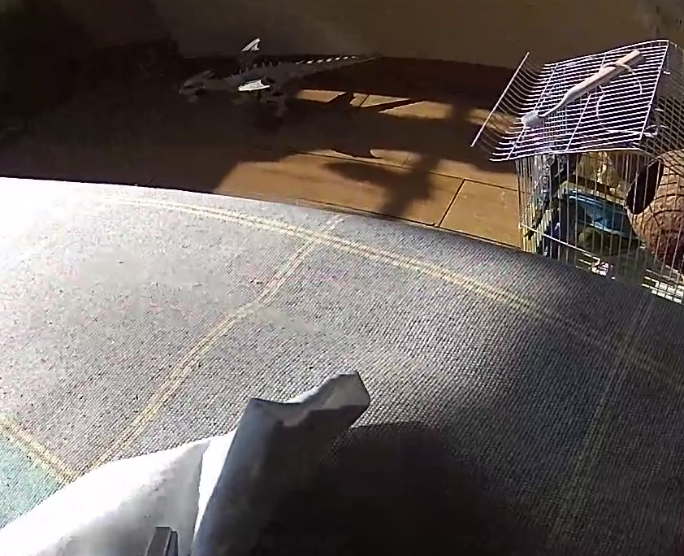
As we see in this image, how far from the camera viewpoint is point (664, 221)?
58.1 centimetres

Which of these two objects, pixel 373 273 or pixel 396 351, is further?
pixel 373 273

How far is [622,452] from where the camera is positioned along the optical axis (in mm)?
181

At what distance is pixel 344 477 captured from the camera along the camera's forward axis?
0.628 feet

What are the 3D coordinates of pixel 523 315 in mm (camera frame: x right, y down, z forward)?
(71, 12, 228)

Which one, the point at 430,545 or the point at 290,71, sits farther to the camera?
the point at 290,71

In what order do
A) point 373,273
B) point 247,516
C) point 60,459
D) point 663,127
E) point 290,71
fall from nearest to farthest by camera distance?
1. point 247,516
2. point 60,459
3. point 373,273
4. point 663,127
5. point 290,71

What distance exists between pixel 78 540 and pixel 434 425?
120mm

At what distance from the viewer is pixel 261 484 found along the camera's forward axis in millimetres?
98

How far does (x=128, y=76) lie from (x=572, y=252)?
1400 mm

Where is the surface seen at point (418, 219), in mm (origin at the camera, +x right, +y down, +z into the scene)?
(131, -101, 1019)

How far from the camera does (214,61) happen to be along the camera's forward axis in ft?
5.02

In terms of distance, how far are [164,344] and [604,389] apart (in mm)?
171

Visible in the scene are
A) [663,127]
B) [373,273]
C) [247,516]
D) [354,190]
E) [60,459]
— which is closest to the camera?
[247,516]

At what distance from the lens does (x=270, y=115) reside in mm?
1303

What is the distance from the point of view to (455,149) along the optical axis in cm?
112.6

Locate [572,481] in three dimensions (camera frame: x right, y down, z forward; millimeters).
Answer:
(77, 60, 178)

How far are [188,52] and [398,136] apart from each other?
717 millimetres

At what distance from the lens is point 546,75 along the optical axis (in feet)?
2.38

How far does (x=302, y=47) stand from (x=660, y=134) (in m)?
0.98

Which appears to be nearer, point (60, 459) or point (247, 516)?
point (247, 516)

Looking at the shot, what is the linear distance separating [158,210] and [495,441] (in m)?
0.21

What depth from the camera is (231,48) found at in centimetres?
147.3
